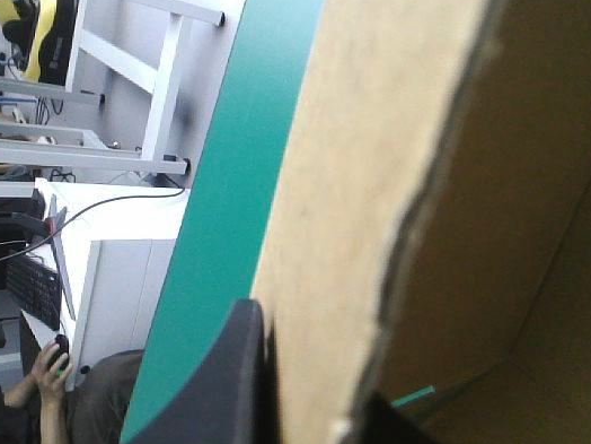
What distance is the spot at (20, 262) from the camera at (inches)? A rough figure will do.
56 inches
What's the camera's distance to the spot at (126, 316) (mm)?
1336 millimeters
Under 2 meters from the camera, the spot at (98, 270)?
yep
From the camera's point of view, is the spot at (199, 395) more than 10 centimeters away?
nope
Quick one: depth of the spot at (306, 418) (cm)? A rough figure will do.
7 centimeters
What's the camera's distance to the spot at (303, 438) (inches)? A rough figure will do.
3 inches
